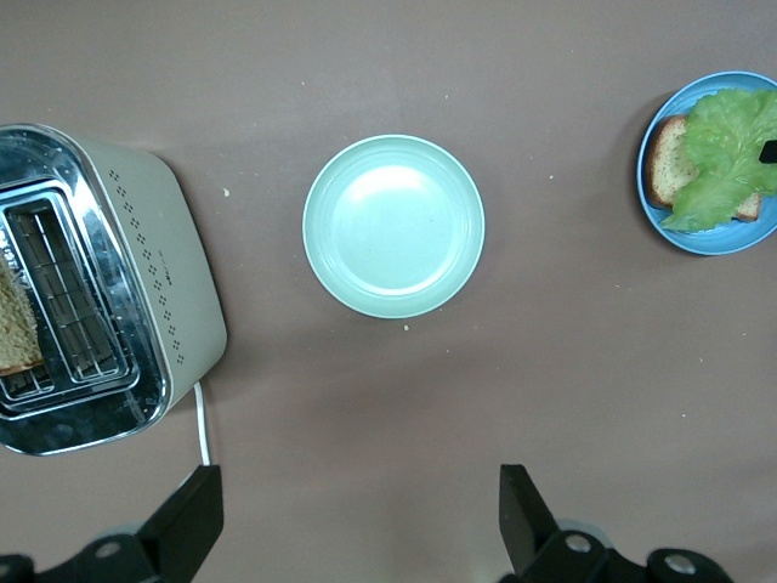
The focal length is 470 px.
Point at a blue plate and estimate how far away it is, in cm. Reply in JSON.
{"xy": [704, 243], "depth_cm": 54.2}
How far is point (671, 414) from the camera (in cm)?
59.6
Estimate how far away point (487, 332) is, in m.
0.564
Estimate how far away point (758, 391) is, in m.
0.596
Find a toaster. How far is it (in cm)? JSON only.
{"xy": [159, 269], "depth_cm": 39.9}
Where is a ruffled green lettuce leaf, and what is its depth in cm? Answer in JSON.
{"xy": [729, 159], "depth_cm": 49.9}
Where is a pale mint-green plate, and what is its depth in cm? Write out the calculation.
Pixel: (395, 226)
Endpoints: (302, 227), (485, 227)
Size in the image = 485 - 302 = 183 px
True size ≈ 20.0 cm
Distance = focal length · true size / size in the image = 470 · 20.0 / 183 = 51.4 cm
